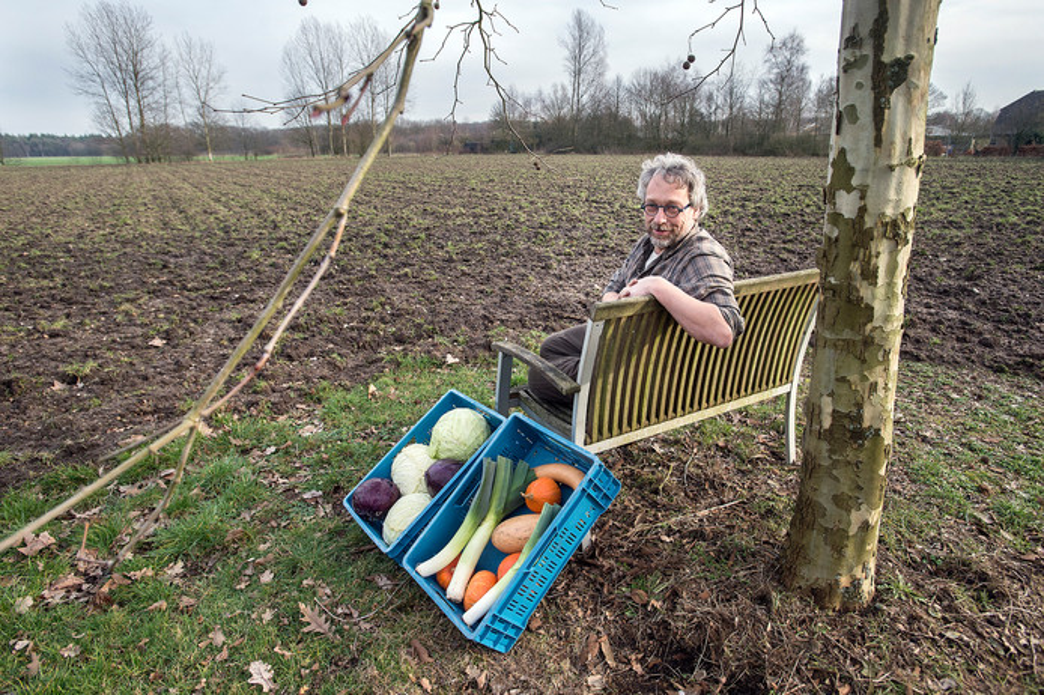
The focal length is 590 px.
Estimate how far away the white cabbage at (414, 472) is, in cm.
302.5
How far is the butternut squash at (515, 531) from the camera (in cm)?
250.4
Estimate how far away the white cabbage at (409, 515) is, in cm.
276.4
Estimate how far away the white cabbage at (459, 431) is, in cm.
302.9
